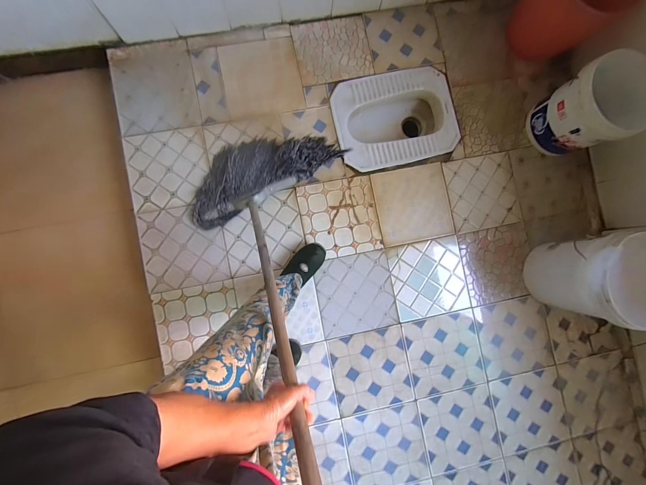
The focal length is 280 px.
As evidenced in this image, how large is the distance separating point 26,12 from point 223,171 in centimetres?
79.0

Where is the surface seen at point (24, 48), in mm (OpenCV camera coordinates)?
(-1085, -707, 1015)

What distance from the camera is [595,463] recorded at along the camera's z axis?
42.74 inches

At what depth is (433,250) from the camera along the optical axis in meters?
1.103

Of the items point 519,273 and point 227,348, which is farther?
point 519,273

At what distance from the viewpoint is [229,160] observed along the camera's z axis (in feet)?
3.439

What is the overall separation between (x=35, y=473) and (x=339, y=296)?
98.6 cm

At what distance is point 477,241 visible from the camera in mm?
1118

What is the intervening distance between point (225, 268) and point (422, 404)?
3.003 ft

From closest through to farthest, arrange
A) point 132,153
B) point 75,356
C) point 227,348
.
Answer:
point 227,348 → point 132,153 → point 75,356

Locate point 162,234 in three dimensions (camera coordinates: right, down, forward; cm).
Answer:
(-60.2, -3.0, 104.3)

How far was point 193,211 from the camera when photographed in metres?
1.042

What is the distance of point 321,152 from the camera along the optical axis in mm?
1070

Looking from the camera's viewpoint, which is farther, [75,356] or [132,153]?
[75,356]

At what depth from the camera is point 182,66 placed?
42.40 inches

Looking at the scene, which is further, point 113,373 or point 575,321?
point 113,373

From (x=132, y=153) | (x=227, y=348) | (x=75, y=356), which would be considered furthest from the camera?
(x=75, y=356)

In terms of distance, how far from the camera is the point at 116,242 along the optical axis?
1.216 m

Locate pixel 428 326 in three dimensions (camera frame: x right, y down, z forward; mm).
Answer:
(410, 329, 1093)

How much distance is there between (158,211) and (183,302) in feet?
1.146

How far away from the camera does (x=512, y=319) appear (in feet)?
3.613

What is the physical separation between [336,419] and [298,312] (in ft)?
1.408

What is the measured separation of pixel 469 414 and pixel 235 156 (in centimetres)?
133.1
